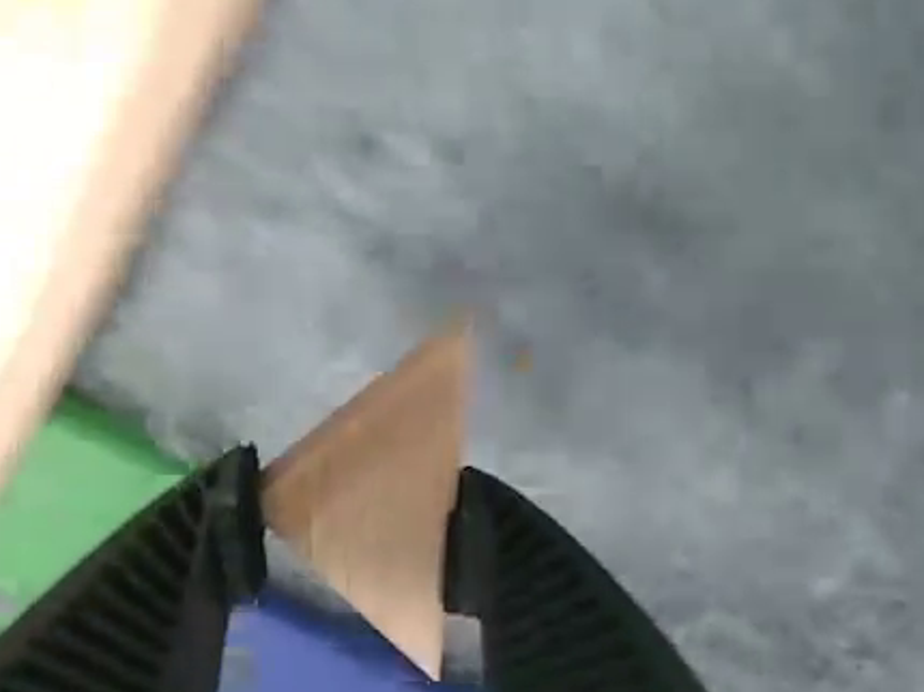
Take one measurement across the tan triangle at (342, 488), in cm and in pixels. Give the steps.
Real span ≈ 2.4 cm
Opposite edges: (263, 480), (455, 500)
Span in the image = sqrt((455 - 263)^2 + (500 - 480)^2) = 193 px
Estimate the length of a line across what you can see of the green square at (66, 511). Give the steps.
Real span ≈ 3.6 cm
Opposite edges: (1, 593), (137, 423)
Span in the image = sqrt((137 - 1)^2 + (593 - 423)^2) = 218 px
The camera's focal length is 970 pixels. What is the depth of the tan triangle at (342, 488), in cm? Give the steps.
Distance from the camera = focal length * real span / span in the image = 970 * 2.4 / 193 = 12.1 cm
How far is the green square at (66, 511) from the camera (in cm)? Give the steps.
Distance from the camera = focal length * real span / span in the image = 970 * 3.6 / 218 = 16.0 cm
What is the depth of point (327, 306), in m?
0.150
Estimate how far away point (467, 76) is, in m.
0.137
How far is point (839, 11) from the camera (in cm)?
13.4
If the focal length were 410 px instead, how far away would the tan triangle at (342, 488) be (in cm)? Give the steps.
Distance from the camera = focal length * real span / span in the image = 410 * 2.4 / 193 = 5.1 cm
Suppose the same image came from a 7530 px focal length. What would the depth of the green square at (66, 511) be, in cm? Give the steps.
Distance from the camera = focal length * real span / span in the image = 7530 * 3.6 / 218 = 124.3 cm
